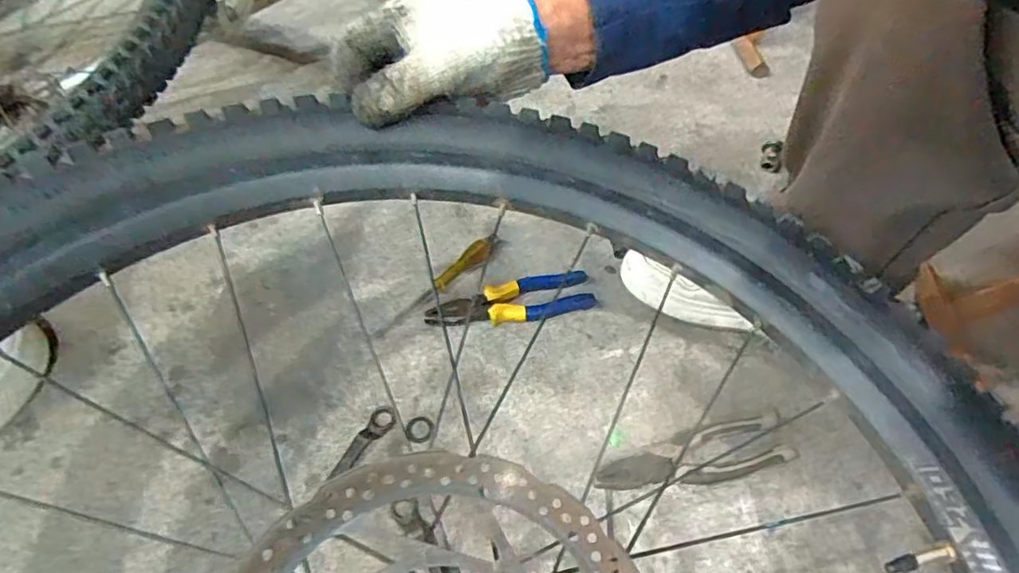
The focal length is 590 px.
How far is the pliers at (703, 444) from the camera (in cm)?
57.1
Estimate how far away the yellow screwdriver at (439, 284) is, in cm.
71.0
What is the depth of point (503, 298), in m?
0.683
